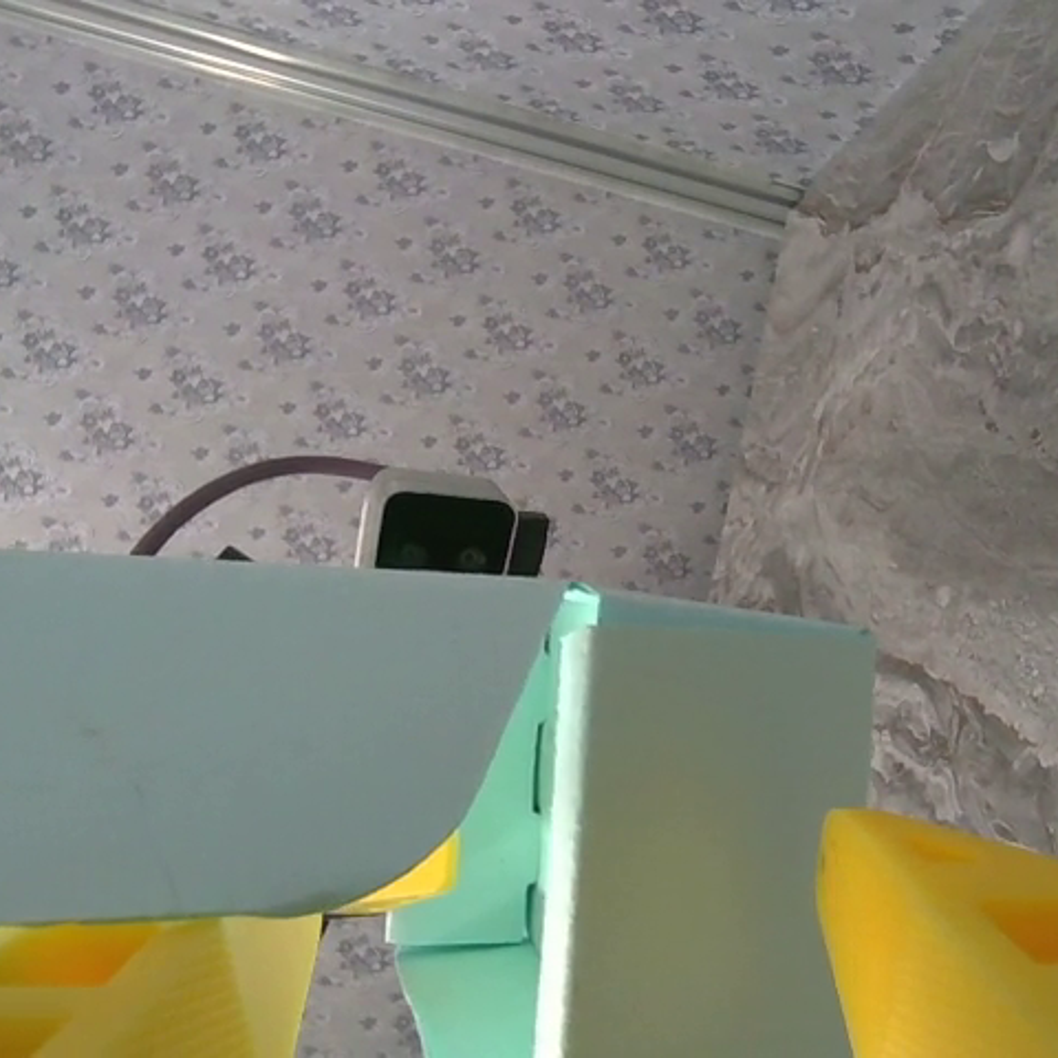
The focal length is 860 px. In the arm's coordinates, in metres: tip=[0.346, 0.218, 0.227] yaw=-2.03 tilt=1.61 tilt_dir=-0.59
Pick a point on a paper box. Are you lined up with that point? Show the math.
Paper box: pixel (708, 838)
Spot straight below the gripper: (617, 868)
Offset right in the picture ≈ 0.004 m
Offset up in the picture ≈ 0.004 m
Picture right, in the arm's axes = (cos(yaw), sin(yaw)) = (cos(-2.03), sin(-2.03)) = (-0.443, -0.896)
Picture up, in the arm's axes = (-sin(yaw), cos(yaw)) = (0.896, -0.443)
Move = offset right × picture right + offset up × picture up = 0.004 × (-0.443, -0.896) + 0.004 × (0.896, -0.443) = (0.002, -0.005) m
Goal = tip + move = (0.346, 0.218) + (0.002, -0.005) = (0.348, 0.213) m
Distance to move = √(0.002² + (-0.005)²) = 0.005 m
Lined up (within 0.02 m)? 0.005 < 0.02, so yes
